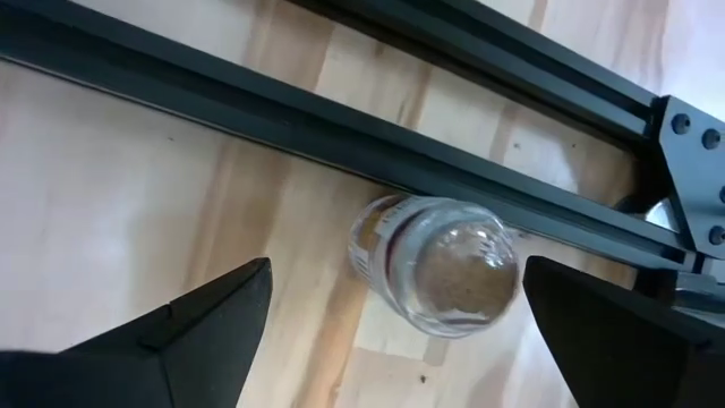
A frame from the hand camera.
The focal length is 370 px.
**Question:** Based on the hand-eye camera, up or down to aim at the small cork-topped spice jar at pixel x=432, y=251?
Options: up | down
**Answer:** up

